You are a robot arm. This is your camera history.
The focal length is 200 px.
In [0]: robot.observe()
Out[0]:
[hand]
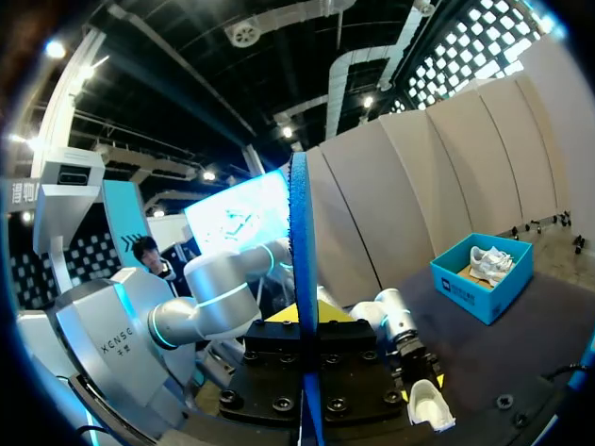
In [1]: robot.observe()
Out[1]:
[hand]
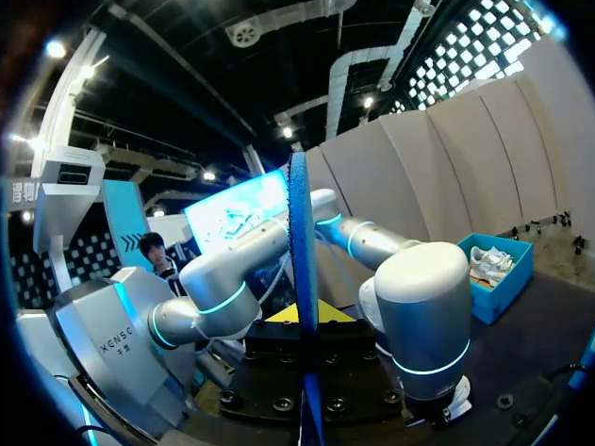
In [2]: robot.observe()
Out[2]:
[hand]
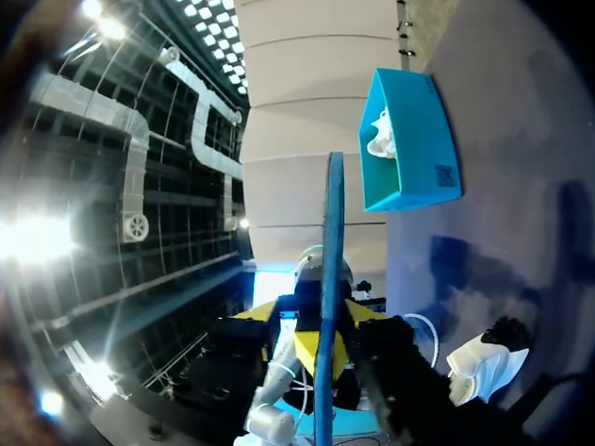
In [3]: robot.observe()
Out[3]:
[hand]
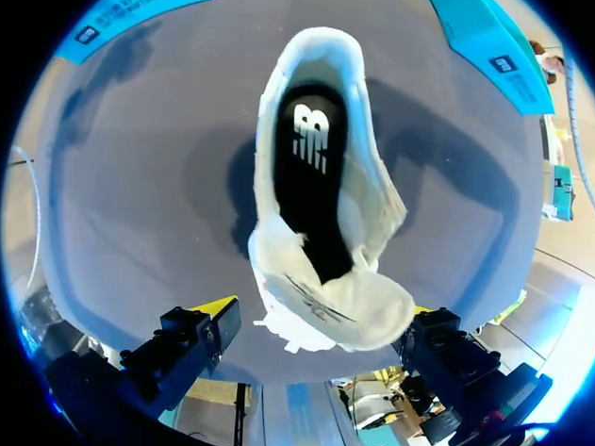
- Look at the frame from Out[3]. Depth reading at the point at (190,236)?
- 0.20 m.
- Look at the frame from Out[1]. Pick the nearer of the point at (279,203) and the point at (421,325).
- The point at (421,325).
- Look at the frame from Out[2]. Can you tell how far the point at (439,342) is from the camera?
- 0.32 m.
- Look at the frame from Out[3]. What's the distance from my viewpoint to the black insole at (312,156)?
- 0.16 m.
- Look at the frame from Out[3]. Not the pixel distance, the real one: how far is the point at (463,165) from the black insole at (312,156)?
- 0.25 m.
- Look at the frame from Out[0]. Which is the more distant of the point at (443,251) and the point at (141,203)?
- The point at (141,203).
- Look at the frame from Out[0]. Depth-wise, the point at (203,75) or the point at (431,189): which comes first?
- The point at (431,189).
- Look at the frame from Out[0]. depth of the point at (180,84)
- 2.72 m.
